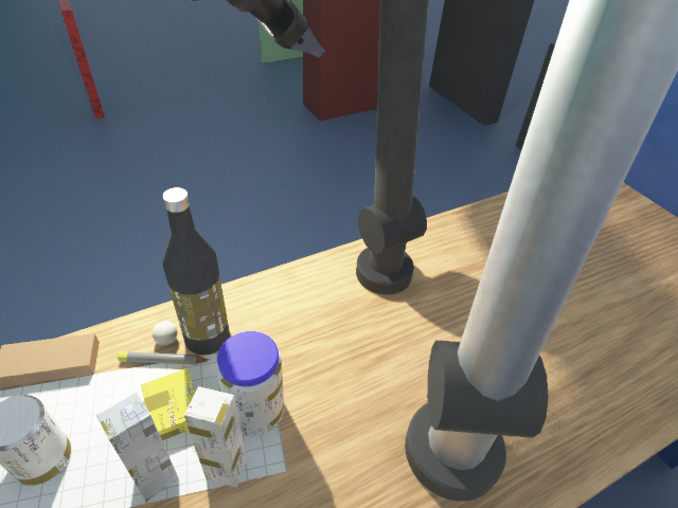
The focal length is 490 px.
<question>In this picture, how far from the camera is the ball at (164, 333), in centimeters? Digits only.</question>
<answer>79.5</answer>
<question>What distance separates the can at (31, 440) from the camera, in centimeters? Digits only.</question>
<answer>59.2</answer>
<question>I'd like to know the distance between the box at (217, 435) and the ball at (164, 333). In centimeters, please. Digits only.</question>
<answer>28.8</answer>
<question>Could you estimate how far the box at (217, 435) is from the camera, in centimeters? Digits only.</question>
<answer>55.8</answer>
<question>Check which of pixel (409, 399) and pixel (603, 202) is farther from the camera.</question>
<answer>pixel (409, 399)</answer>
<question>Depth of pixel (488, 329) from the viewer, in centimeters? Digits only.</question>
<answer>48.5</answer>
